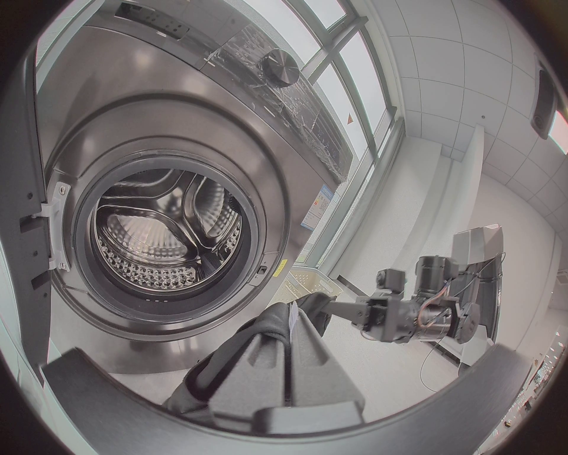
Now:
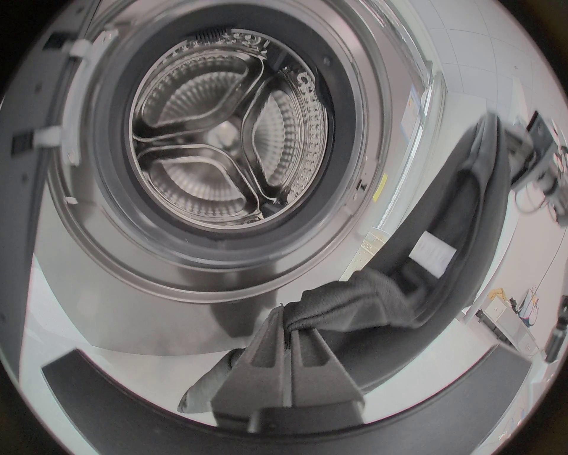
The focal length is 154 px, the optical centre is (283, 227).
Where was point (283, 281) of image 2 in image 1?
[205, 328]
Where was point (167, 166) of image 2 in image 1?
[122, 219]
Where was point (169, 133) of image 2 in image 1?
[124, 195]
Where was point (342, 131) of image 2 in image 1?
[245, 237]
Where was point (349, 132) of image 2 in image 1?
[248, 240]
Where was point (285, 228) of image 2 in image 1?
[205, 296]
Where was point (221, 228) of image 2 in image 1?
[162, 293]
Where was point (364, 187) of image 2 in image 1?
[265, 269]
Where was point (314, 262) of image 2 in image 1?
[227, 316]
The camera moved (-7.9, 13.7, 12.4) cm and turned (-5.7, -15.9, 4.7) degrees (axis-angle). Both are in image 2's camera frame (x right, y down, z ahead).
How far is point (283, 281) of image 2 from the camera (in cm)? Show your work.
In image 1: (205, 328)
Lens distortion: too large to triangulate
Estimated depth ≈ 25.9 cm
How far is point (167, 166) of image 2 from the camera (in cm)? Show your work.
In image 1: (122, 219)
Lens distortion: too large to triangulate
Estimated depth ≈ 32.5 cm
